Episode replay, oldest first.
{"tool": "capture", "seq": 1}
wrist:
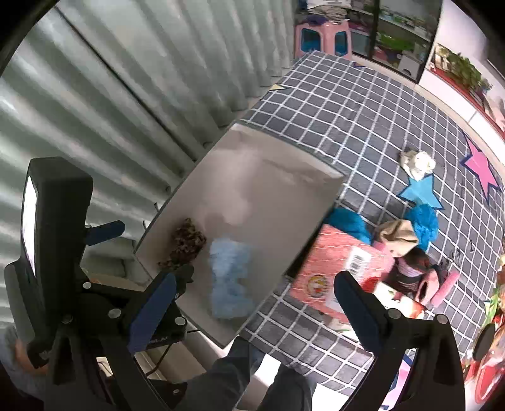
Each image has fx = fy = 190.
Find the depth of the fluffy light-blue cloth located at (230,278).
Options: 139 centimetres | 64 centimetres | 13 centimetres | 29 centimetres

29 centimetres

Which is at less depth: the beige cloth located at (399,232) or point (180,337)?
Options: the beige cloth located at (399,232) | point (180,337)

point (180,337)

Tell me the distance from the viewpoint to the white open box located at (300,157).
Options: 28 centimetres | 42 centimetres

28 centimetres

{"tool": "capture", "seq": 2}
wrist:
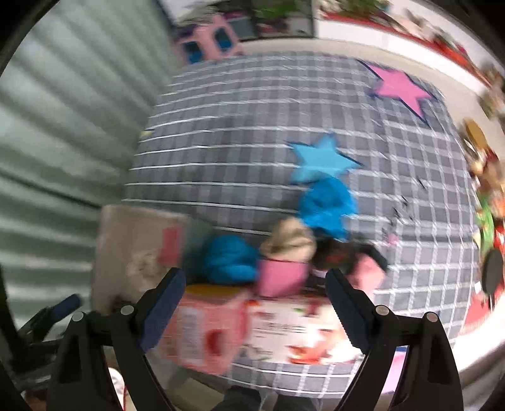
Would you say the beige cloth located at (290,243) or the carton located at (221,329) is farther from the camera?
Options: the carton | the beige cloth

the beige cloth

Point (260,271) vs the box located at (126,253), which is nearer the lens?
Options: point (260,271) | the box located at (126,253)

point (260,271)

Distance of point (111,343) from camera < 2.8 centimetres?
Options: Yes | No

No

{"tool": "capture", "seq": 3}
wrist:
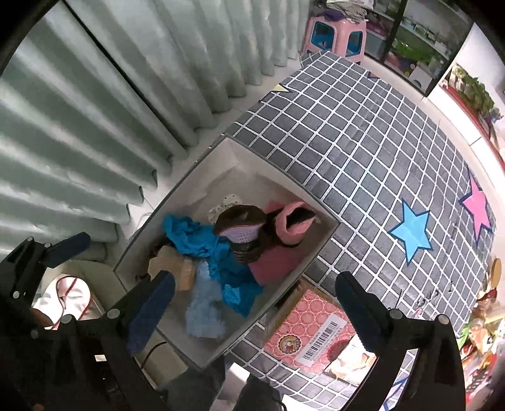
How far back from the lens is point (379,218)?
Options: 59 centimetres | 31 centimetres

31 centimetres

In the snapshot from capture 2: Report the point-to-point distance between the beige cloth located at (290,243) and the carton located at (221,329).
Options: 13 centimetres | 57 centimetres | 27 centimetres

13 centimetres

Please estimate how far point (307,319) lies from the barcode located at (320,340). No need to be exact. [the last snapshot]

3 centimetres

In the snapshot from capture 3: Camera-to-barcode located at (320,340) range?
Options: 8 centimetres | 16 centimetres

16 centimetres

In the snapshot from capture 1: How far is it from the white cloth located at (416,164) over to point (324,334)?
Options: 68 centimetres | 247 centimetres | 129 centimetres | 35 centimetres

35 centimetres

